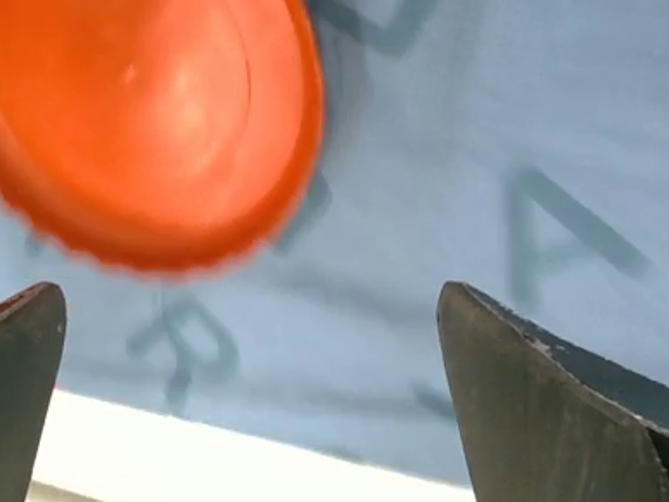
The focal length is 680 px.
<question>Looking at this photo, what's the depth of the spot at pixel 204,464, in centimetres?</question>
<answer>36.9 centimetres</answer>
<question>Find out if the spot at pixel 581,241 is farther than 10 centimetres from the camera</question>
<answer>Yes</answer>
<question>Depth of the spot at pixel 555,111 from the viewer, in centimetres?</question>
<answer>23.8 centimetres</answer>
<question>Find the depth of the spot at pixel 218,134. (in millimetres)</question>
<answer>269 millimetres</answer>
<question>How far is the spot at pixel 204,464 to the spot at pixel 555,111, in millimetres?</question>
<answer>255 millimetres</answer>
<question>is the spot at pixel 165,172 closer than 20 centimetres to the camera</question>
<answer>No</answer>
